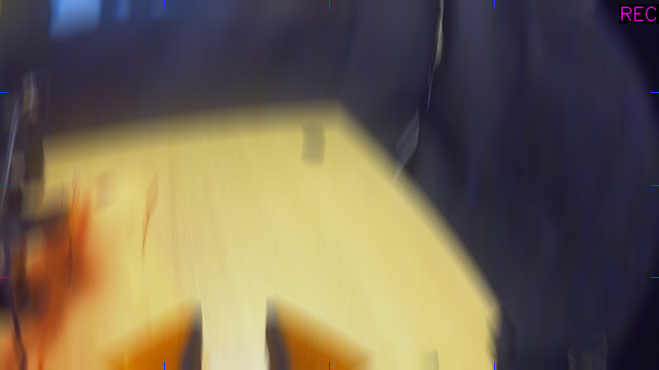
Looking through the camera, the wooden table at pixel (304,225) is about 45 cm away.
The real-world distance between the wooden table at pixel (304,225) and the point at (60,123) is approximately 63 cm.
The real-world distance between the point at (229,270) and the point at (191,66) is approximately 50 cm.
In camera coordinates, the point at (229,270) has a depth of 35 cm.
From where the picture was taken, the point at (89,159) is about 48 cm away.
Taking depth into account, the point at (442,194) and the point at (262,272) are 59 cm apart.
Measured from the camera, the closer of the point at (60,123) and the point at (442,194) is the point at (60,123).
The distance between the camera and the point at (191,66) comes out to 55 cm.
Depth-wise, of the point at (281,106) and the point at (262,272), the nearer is the point at (262,272).
